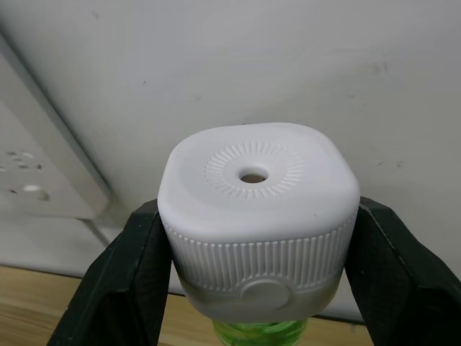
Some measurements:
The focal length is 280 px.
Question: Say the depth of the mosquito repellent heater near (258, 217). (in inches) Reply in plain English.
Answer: It's about 2.6 inches away.

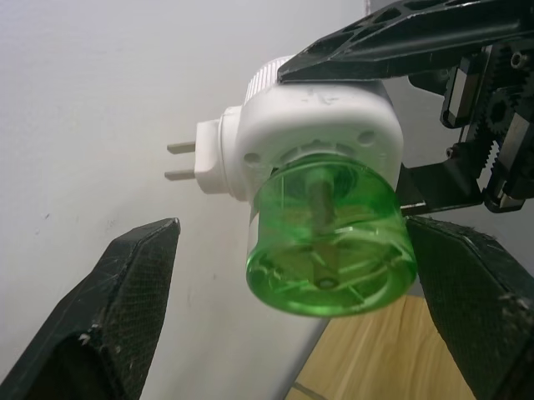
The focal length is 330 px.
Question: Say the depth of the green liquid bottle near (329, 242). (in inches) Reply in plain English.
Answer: It's about 3.2 inches away.

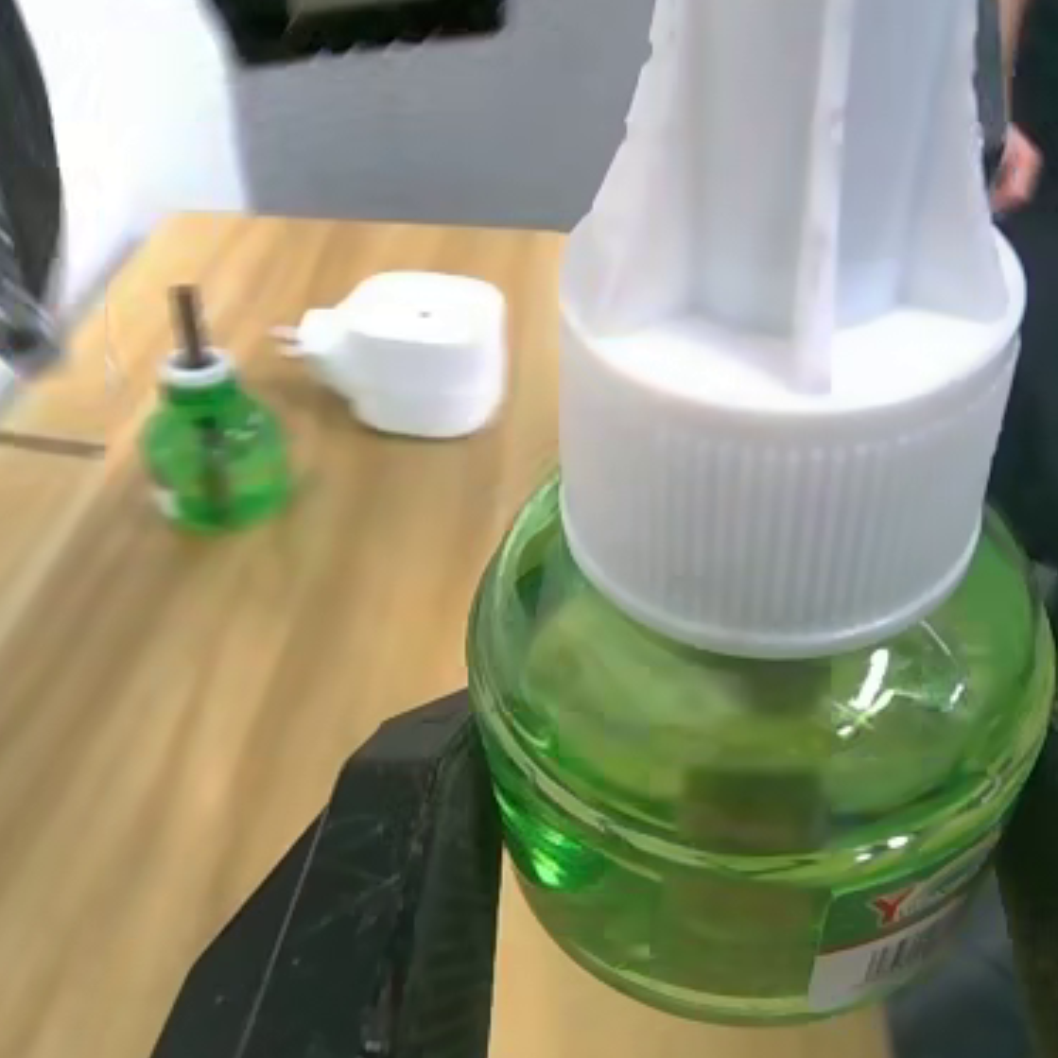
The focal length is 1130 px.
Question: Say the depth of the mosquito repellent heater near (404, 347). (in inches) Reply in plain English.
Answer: It's about 16.0 inches away.

